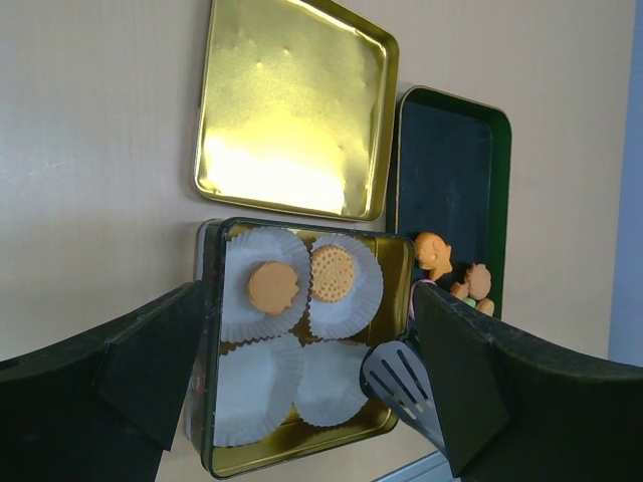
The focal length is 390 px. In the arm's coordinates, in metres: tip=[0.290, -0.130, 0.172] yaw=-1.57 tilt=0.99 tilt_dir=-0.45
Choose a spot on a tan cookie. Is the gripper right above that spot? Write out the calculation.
Tan cookie: pixel (334, 268)
Where the gripper would land: (207, 266)
Gap right in the image ≈ 0.114 m
Gap up in the image ≈ -0.010 m
Image right, in the arm's axes = (cos(yaw), sin(yaw)) = (cos(-1.57), sin(-1.57)) = (0.001, -1.000)
Image up, in the arm's axes = (-sin(yaw), cos(yaw)) = (1.000, 0.001)
Move = gap right * image right + gap up * image up = 0.114 * (0.001, -1.000) + (-0.010) * (1.000, 0.001) = (-0.010, -0.114) m
New position = tip + move = (0.290, -0.130) + (-0.010, -0.114) = (0.280, -0.244) m
Length of the move = sqrt((-0.010)^2 + (-0.114)^2) = 0.114 m
Lined up (within 0.02 m)? 0.114 >= 0.02, so no
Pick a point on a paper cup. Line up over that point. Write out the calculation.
Paper cup: pixel (244, 323)
Where the gripper would land: (207, 266)
Gap right in the image ≈ 0.032 m
Gap up in the image ≈ -0.046 m
Image right, in the arm's axes = (cos(yaw), sin(yaw)) = (cos(-1.57), sin(-1.57)) = (0.001, -1.000)
Image up, in the arm's axes = (-sin(yaw), cos(yaw)) = (1.000, 0.001)
Move = gap right * image right + gap up * image up = 0.032 * (0.001, -1.000) + (-0.046) * (1.000, 0.001) = (-0.046, -0.032) m
New position = tip + move = (0.290, -0.130) + (-0.046, -0.032) = (0.244, -0.162) m
Length of the move = sqrt((-0.046)^2 + (-0.032)^2) = 0.056 m
Lined up before the move (within 0.02 m)? 0.056 >= 0.02, so no
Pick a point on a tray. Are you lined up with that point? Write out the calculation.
Tray: pixel (297, 114)
Where the gripper would land: (207, 266)
Gap right in the image ≈ 0.086 m
Gap up in the image ≈ 0.119 m
Image right, in the arm's axes = (cos(yaw), sin(yaw)) = (cos(-1.57), sin(-1.57)) = (0.001, -1.000)
Image up, in the arm's axes = (-sin(yaw), cos(yaw)) = (1.000, 0.001)
Move = gap right * image right + gap up * image up = 0.086 * (0.001, -1.000) + 0.119 * (1.000, 0.001) = (0.119, -0.086) m
New position = tip + move = (0.290, -0.130) + (0.119, -0.086) = (0.409, -0.216) m
Length of the move = sqrt(0.119^2 + (-0.086)^2) = 0.147 m
Lined up (within 0.02 m)? 0.147 >= 0.02, so no
